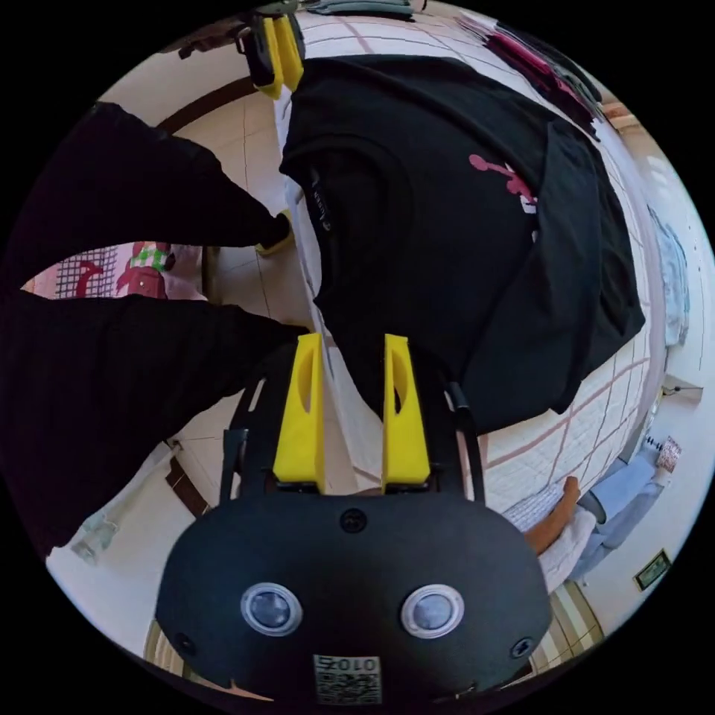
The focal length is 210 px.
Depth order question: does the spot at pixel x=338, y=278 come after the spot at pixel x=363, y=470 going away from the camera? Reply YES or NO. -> NO
